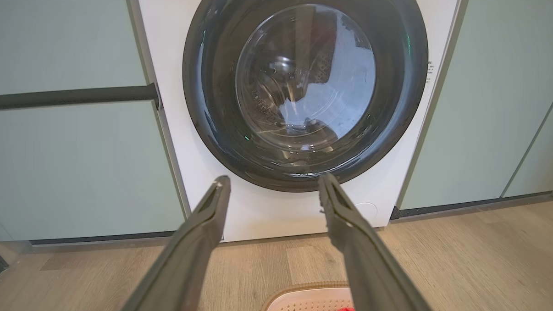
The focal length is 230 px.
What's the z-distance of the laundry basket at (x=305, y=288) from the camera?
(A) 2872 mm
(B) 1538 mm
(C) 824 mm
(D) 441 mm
D
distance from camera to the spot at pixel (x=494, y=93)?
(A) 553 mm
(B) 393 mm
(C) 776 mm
A
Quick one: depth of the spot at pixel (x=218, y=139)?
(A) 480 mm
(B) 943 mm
A
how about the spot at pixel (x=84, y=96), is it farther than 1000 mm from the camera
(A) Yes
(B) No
B
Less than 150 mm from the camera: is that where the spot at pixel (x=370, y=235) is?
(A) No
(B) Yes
B
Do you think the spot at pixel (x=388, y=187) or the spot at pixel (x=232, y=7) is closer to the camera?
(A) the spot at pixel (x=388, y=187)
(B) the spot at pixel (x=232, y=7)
B
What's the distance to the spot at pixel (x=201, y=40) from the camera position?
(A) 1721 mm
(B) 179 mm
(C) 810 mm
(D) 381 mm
D
